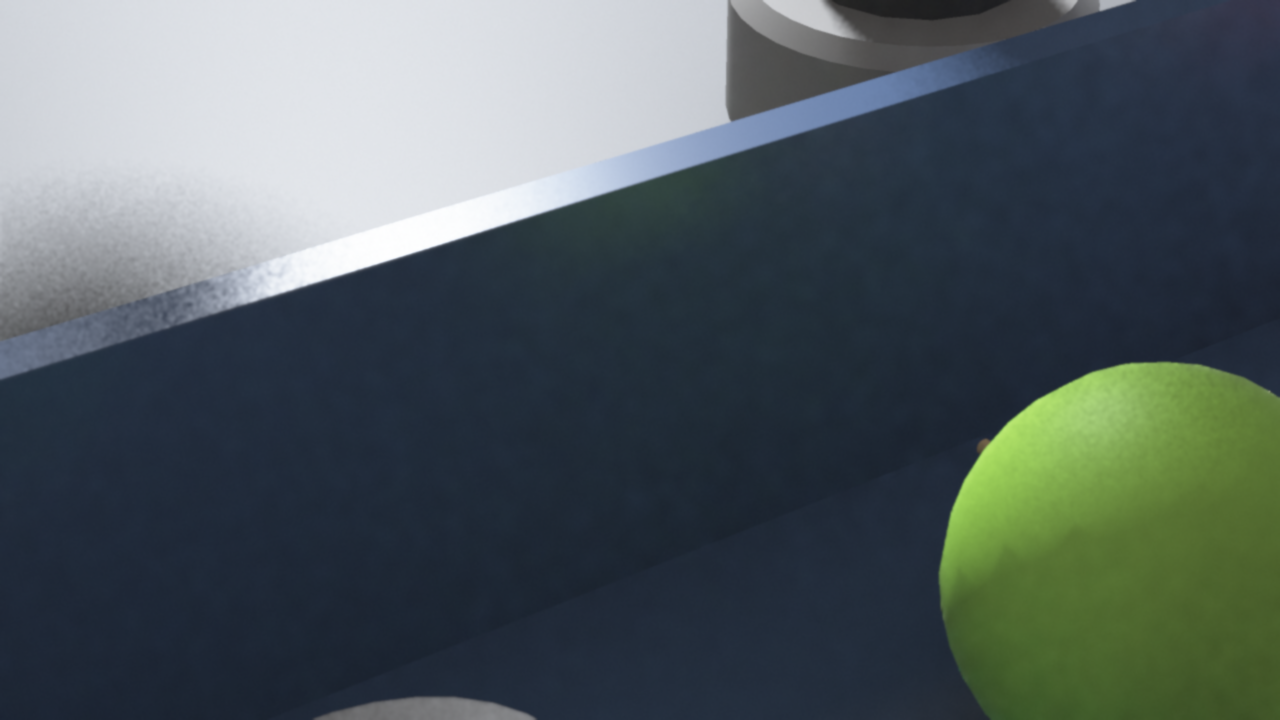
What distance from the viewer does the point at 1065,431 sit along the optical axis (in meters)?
0.32

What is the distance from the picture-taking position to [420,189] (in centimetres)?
49.4

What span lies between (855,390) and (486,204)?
0.08 m

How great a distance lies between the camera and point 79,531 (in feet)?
1.04

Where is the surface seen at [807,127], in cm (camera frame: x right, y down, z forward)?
(2.5, -3.5, 35.5)

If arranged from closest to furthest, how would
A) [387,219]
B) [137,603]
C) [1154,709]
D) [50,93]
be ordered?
1. [1154,709]
2. [137,603]
3. [387,219]
4. [50,93]

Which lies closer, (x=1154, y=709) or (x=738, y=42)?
(x=1154, y=709)

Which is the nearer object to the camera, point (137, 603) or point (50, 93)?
point (137, 603)

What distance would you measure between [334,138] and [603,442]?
0.570ft

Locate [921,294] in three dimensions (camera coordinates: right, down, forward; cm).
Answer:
(4.6, -1.1, 38.6)

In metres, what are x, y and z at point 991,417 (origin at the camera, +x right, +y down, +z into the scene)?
(0.062, 0.010, 0.412)

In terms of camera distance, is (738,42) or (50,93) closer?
(738,42)

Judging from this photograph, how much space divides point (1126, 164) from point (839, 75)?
0.296ft

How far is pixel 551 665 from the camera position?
361mm

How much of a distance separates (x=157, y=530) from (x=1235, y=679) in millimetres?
146

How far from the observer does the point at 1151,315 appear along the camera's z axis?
1.388 ft

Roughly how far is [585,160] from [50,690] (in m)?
0.21

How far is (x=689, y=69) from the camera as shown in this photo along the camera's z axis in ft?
1.78

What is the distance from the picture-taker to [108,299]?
45.7 cm

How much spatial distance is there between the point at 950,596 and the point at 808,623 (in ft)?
0.16

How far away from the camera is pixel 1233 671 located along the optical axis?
302 mm

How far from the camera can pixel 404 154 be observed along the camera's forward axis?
1.662ft

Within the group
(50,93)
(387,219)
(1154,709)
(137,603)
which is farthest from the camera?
(50,93)
